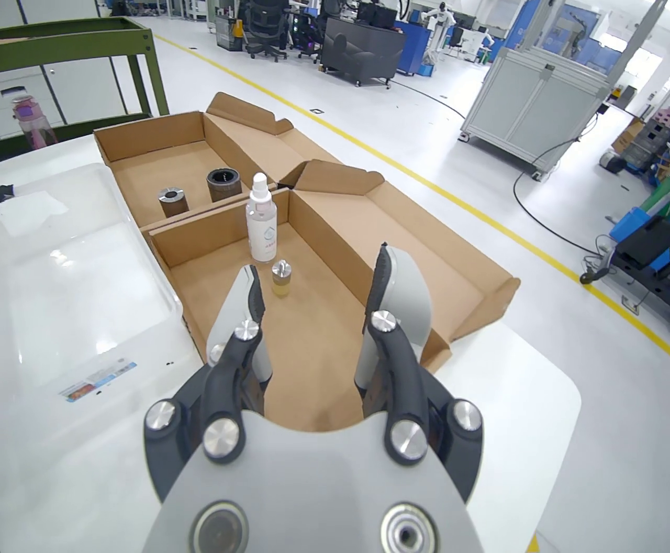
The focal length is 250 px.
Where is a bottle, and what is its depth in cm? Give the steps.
Position in the image: (261, 210)
Opposite edges: (246, 217), (276, 217)
Span in pixels = 276 - 246 = 30 px
Real span: about 3.9 cm
Distance from the camera = focal length * real span / span in pixels = 250 * 3.9 / 30 = 32.5 cm
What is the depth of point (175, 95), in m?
2.223
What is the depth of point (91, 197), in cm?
35.6
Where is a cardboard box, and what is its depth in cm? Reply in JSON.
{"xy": [338, 212], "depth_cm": 41.7}
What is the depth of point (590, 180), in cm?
264.8
